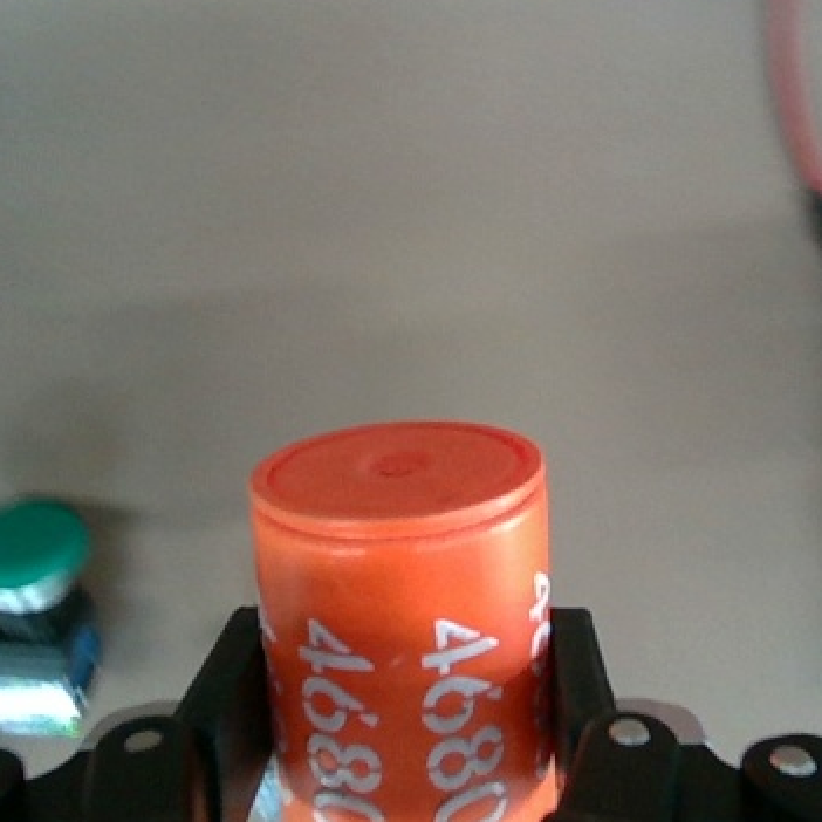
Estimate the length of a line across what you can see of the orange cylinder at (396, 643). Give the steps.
Actual size ≈ 4.2 cm
Endpoints: (264, 647), (545, 640)
Apparent size = √((545 − 264)² + (647 − 640)²) = 281 px
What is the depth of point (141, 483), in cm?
30.8
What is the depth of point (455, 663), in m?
0.13
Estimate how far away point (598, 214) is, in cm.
27.6
